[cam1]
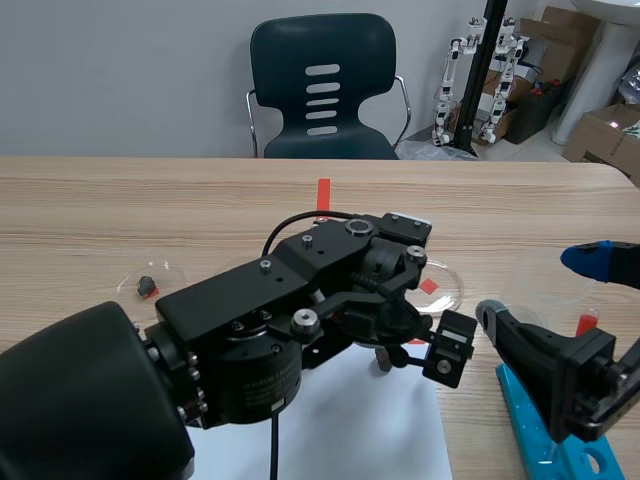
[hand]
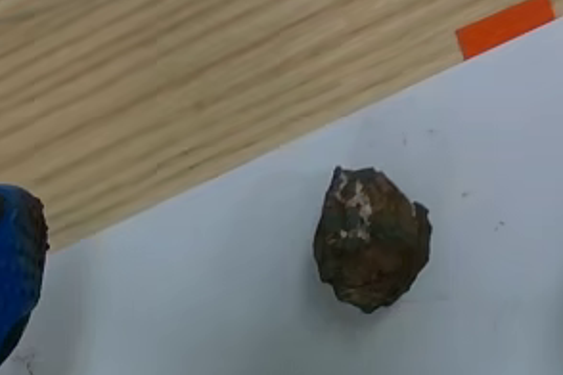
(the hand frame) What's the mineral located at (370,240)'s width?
2.2 cm
